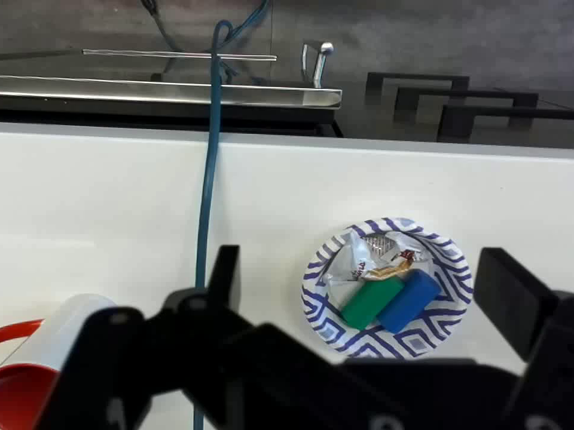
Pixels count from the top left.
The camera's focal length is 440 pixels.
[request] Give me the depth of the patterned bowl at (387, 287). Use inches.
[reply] 15.9 inches.
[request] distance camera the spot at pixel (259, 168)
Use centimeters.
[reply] 39.0 centimeters.
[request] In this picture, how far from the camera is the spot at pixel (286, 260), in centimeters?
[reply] 42.7 centimeters.
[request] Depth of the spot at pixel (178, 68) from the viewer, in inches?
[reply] 43.5 inches.
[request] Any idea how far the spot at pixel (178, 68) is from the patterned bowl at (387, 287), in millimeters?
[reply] 904 millimeters.
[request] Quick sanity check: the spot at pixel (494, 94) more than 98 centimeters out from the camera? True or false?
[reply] False.
